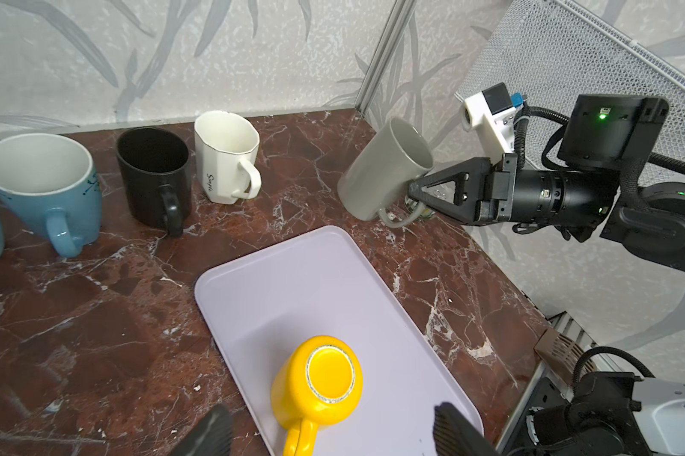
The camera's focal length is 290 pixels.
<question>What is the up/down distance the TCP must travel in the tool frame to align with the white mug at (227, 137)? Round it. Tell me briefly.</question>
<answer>4 cm up in the wrist view.</answer>
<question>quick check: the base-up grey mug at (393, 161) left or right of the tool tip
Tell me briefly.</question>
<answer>It's right for the base-up grey mug at (393, 161).</answer>
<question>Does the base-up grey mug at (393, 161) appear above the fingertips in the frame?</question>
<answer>Yes.</answer>
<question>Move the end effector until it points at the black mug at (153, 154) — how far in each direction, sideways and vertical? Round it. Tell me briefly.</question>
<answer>24 cm to the left and 3 cm up.</answer>
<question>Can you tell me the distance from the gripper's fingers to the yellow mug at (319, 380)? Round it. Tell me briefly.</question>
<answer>About 19 cm.</answer>
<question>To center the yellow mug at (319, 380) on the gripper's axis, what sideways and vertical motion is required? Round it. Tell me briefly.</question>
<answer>Go 1 cm to the left and 14 cm down.</answer>
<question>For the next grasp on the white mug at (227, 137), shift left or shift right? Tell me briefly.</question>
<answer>Left, judging by the image.</answer>
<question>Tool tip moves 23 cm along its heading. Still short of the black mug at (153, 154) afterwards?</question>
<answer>yes</answer>
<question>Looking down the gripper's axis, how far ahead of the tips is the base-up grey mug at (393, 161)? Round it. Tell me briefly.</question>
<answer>About 29 cm, forward only.</answer>
